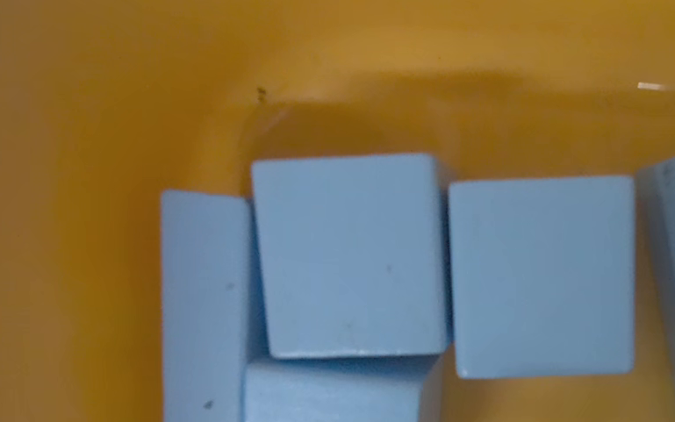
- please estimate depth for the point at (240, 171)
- 5 inches
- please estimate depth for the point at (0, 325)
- 4 inches
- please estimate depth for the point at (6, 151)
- 4 inches
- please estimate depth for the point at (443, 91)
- 5 inches
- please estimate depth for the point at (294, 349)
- 4 inches
